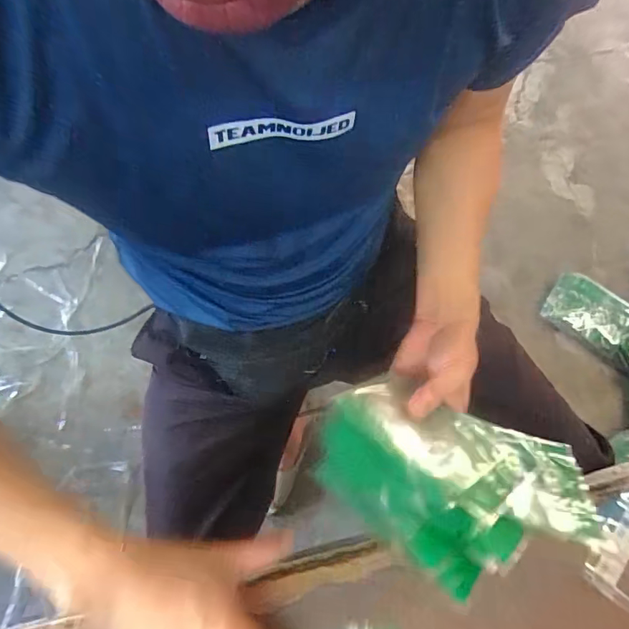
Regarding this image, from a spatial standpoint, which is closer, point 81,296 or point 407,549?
point 407,549

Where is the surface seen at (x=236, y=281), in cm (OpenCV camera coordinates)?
(-7.5, -3.1, 44.8)

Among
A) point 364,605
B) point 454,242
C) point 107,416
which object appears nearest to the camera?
point 364,605

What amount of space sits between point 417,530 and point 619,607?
18.2cm

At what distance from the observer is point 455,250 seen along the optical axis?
18.36 inches

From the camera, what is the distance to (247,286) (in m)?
0.458

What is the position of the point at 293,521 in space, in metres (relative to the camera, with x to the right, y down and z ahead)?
(-0.048, 0.471, 1.075)

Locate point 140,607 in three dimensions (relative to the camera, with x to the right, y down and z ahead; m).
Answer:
(-0.114, 0.192, 0.309)

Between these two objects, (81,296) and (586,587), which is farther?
(81,296)

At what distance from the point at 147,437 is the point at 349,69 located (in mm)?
504

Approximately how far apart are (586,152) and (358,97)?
1.195 metres

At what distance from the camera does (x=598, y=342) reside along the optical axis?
3.892 feet

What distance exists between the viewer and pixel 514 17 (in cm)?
38.6

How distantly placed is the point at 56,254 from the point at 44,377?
12.58 inches

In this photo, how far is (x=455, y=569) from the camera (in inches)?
12.24

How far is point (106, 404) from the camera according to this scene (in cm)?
110.3

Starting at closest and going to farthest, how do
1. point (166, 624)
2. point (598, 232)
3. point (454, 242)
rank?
point (166, 624), point (454, 242), point (598, 232)

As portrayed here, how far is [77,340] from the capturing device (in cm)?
114.8

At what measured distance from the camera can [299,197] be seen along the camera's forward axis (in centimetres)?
40.1

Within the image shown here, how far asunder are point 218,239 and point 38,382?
934mm

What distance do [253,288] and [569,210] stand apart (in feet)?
4.255

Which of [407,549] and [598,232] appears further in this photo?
[598,232]

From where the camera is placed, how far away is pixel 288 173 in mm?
397
